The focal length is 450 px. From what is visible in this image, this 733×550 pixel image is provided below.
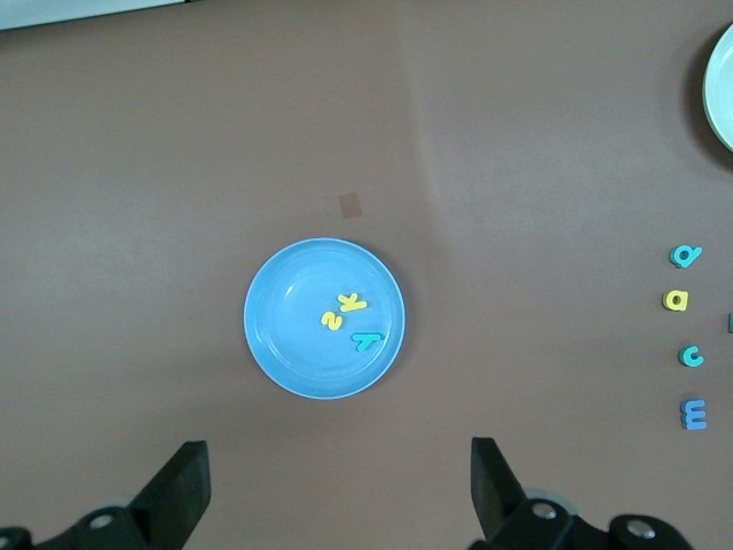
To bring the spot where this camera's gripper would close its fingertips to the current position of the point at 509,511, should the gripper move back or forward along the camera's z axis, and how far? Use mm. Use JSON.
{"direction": "back", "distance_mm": 52}

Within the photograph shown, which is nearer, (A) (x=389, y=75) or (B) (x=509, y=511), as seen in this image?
(B) (x=509, y=511)

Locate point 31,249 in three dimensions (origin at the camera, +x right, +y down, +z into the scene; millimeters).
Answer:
(-447, -41, 581)

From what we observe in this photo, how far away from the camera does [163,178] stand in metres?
0.57

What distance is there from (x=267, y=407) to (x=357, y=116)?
38.8cm

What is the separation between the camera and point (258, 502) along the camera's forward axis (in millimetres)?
580

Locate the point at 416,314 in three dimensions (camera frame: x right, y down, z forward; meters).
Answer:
(0.058, 0.043, 0.560)

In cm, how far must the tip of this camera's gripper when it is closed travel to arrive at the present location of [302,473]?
46.0

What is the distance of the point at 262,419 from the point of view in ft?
1.89

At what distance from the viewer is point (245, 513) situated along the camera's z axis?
582mm

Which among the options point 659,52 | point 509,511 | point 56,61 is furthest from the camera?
point 56,61

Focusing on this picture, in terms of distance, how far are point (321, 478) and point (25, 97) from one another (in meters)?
0.63

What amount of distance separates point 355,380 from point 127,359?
304mm

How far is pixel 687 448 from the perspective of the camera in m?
0.55

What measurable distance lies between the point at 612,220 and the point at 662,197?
6.6cm

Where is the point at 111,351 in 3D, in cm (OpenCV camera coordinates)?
(-34.1, 9.4, 58.2)

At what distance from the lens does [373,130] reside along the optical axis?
0.55 metres

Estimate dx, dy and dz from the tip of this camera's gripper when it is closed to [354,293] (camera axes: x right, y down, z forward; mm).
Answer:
(-9, -45, 391)

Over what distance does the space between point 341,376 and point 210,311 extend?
0.624 feet

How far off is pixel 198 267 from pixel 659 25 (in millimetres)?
640

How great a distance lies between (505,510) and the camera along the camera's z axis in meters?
0.11

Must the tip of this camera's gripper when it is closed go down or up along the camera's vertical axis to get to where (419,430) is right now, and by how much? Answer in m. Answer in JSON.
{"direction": "down", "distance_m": 0.129}

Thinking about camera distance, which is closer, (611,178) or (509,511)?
(509,511)

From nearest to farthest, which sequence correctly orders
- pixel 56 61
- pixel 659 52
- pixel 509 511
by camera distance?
pixel 509 511 < pixel 659 52 < pixel 56 61

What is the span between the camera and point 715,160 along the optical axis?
21.02 inches

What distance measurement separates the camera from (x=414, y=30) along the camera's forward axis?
545 mm
